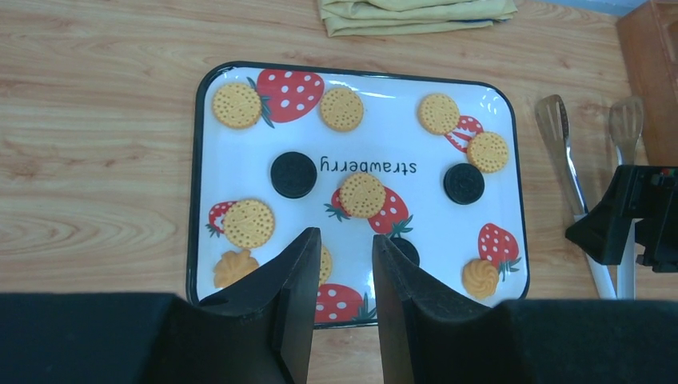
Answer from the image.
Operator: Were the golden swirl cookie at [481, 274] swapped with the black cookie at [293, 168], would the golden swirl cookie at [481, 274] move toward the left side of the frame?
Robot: Yes
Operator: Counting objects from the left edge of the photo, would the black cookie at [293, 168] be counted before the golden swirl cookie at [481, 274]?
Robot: Yes
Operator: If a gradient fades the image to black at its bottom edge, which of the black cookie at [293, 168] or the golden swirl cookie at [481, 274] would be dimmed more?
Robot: The golden swirl cookie
